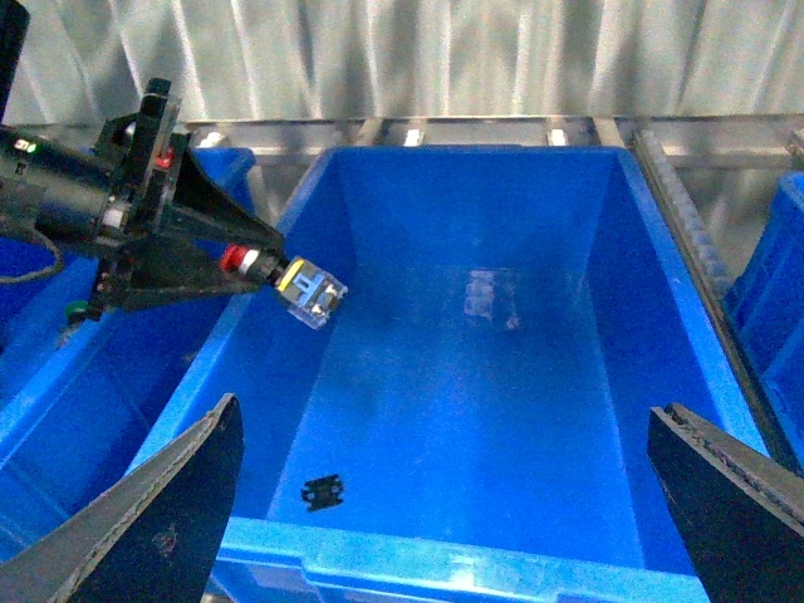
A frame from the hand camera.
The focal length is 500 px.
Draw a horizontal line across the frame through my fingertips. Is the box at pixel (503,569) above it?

no

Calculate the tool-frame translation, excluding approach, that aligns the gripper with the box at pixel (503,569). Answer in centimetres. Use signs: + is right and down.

+3.7, +14.6

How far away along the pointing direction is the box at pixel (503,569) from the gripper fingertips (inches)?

2.4

